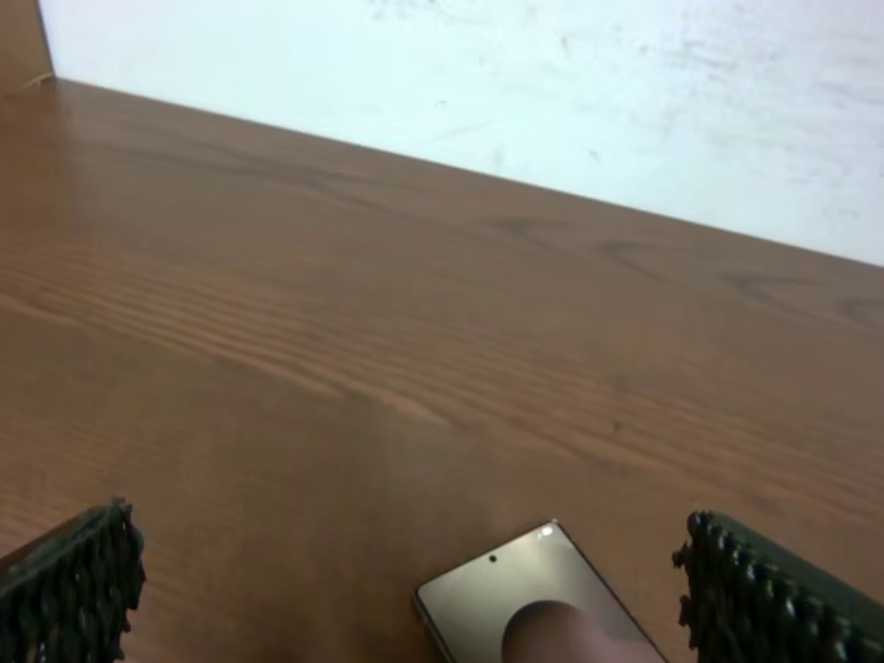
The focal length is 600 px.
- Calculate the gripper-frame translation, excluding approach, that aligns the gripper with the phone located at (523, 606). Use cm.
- Slide 4.1 cm to the right and 13.5 cm down.
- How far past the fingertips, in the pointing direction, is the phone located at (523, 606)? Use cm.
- 9.8 cm in the pointing direction.
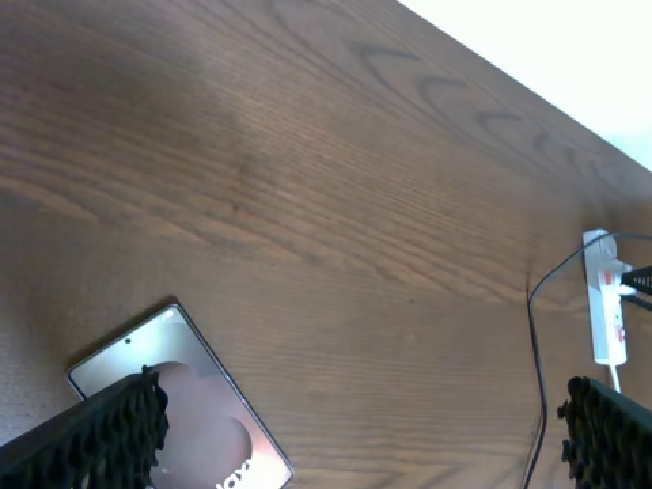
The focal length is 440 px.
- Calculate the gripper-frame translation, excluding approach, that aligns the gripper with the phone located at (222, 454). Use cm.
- Slide 10.9 cm to the left and 20.3 cm down.
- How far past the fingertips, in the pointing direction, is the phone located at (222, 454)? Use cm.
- 14.7 cm in the pointing direction.
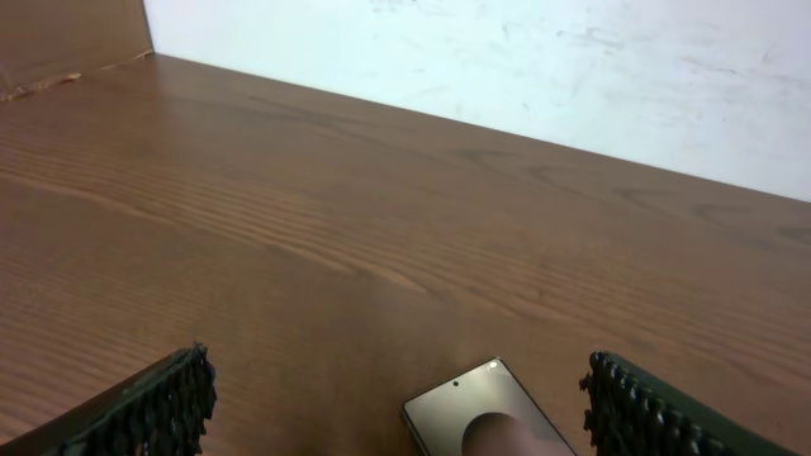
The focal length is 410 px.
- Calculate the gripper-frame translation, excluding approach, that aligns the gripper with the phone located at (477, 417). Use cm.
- Slide 4.1 cm to the right and 13.5 cm down.
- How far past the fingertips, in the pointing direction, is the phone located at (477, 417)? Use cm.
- 9.8 cm in the pointing direction.
